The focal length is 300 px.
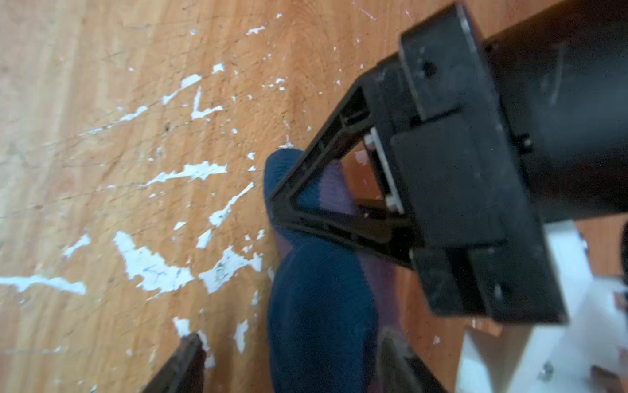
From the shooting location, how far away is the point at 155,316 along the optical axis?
0.136m

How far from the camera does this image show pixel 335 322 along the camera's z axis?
12.7cm

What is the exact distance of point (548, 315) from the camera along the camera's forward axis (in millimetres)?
68

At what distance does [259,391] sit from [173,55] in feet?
0.545

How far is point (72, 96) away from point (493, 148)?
0.154 metres

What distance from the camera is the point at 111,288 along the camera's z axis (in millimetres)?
127

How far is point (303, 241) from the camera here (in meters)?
0.141

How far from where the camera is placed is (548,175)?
0.079m

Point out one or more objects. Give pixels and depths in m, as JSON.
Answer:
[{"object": "wooden table", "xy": [62, 102], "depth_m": 0.117}]

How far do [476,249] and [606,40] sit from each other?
51mm

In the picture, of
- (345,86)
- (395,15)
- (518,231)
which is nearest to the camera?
(518,231)

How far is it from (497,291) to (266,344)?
4.91 inches

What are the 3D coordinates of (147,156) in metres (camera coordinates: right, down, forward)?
(-0.079, -0.018, 0.134)

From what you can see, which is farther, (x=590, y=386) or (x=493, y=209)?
(x=590, y=386)

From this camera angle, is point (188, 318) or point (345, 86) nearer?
point (188, 318)

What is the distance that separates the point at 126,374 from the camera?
13.0 centimetres

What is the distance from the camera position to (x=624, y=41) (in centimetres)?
6.7

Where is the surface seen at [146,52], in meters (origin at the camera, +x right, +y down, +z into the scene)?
(-0.081, -0.064, 0.133)
